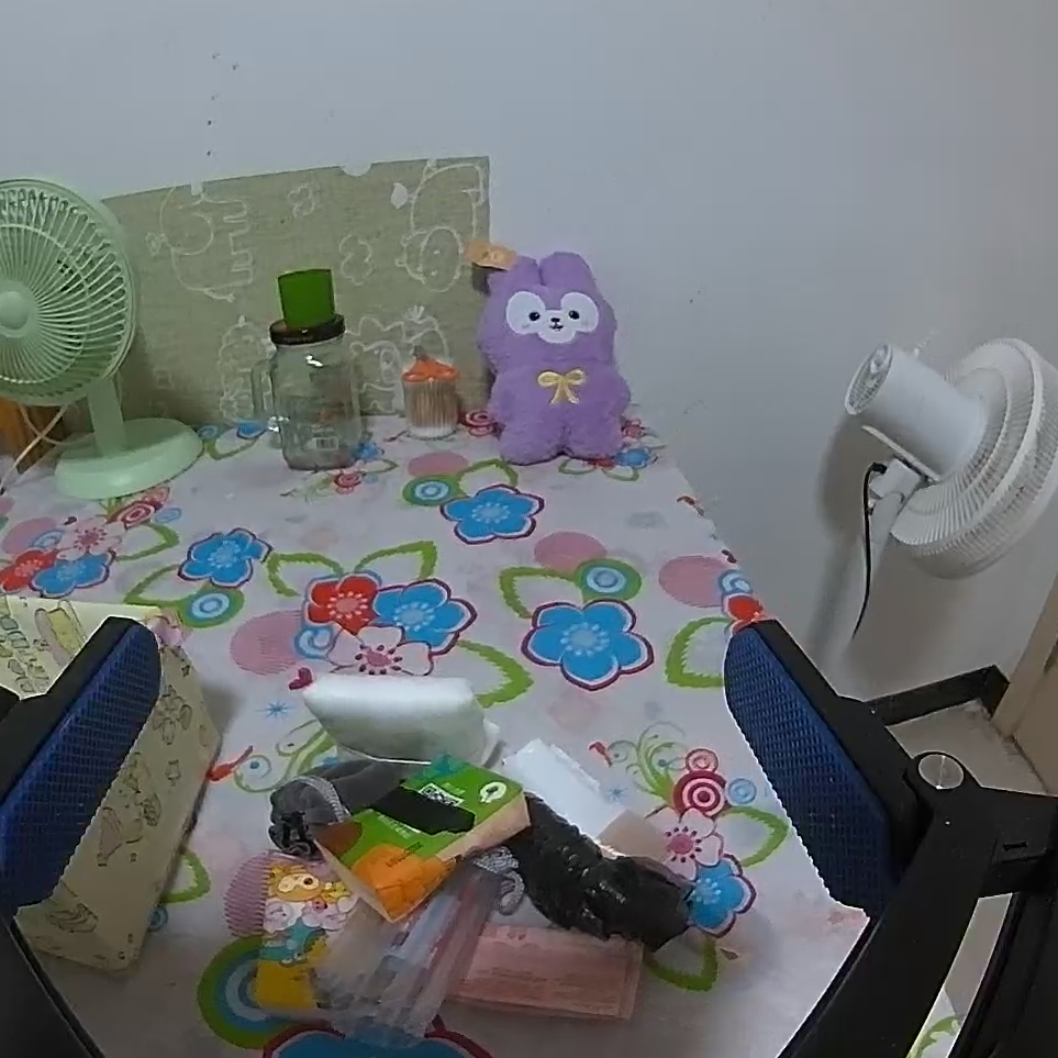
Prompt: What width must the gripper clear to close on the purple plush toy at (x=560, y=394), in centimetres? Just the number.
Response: 11.9

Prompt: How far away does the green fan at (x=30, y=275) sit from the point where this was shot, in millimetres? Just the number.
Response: 488

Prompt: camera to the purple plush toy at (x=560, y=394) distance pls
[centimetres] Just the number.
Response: 62.0

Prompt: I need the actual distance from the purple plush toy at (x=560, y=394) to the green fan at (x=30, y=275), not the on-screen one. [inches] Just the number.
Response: 19.2

